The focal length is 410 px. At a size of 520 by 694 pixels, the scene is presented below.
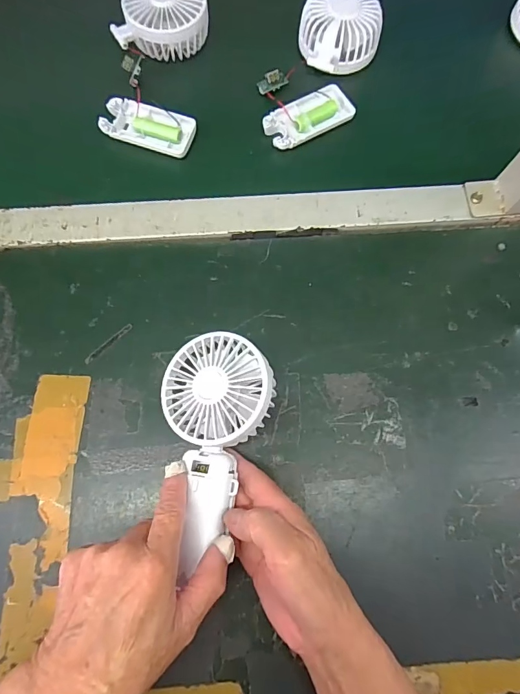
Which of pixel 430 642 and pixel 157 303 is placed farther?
pixel 157 303

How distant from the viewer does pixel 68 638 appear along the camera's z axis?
0.219 meters

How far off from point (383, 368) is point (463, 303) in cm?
10.6

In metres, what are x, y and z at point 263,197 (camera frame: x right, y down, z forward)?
(0.004, -0.149, 0.407)

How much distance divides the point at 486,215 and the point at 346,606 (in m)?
0.372

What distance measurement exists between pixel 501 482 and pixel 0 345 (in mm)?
452

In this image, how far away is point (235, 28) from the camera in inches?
19.05

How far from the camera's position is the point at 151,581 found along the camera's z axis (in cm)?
22.6

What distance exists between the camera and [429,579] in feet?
1.040

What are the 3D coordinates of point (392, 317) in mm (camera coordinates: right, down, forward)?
(126, -28, 384)

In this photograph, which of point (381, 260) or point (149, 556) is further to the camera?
point (381, 260)

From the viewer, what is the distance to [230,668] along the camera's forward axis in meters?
0.298

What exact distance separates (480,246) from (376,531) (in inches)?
11.47

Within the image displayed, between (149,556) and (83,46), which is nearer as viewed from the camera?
(149,556)

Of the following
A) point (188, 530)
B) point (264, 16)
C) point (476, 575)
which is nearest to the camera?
point (188, 530)

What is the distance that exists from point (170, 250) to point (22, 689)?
1.084 feet

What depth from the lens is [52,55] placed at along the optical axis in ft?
1.806

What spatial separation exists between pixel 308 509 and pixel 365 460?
0.064 metres

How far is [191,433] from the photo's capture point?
1.004ft

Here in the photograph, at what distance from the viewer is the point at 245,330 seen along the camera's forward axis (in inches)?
14.92

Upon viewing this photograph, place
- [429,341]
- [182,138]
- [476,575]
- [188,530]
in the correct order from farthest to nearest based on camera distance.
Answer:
[182,138], [429,341], [476,575], [188,530]

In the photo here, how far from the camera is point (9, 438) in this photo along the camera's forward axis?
0.346 metres

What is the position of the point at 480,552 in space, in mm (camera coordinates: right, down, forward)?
(178, 165, 324)
